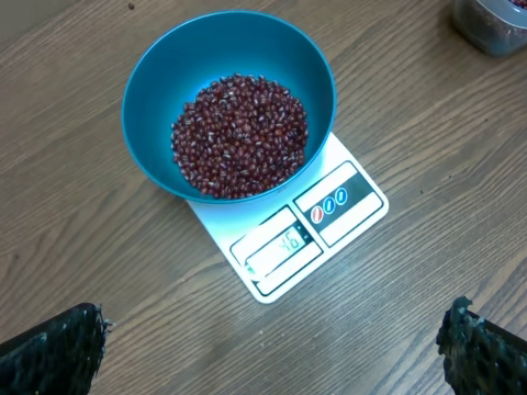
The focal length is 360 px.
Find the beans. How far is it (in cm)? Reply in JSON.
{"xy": [239, 134], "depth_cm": 31.6}
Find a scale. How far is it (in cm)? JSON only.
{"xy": [339, 205], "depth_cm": 33.4}
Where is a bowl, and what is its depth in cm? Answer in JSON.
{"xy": [158, 67], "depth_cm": 30.6}
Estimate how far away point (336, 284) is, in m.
0.332
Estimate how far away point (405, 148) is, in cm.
36.5
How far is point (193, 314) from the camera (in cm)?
33.2
